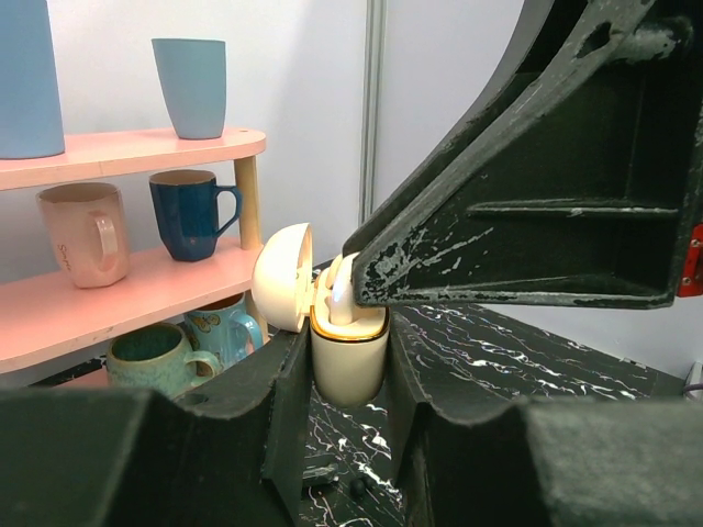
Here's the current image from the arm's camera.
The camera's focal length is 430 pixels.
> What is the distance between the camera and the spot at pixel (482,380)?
Close to 678 mm.
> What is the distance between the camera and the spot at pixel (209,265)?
Close to 576 mm.
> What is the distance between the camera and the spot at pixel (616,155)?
Close to 108 mm.
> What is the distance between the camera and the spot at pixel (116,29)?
Close to 577 mm.
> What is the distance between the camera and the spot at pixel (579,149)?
Close to 107 mm.
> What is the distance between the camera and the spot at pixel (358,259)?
Close to 112 mm.
